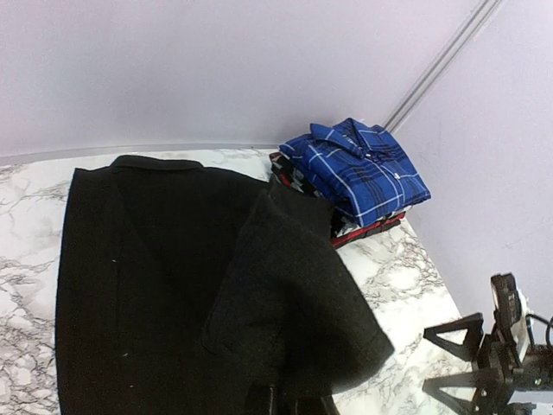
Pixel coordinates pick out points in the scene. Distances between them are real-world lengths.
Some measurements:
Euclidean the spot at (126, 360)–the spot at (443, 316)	0.615m
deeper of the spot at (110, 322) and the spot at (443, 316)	the spot at (443, 316)
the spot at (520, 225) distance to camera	0.500m
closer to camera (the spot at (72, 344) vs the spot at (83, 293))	the spot at (72, 344)
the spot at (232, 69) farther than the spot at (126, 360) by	0.167m
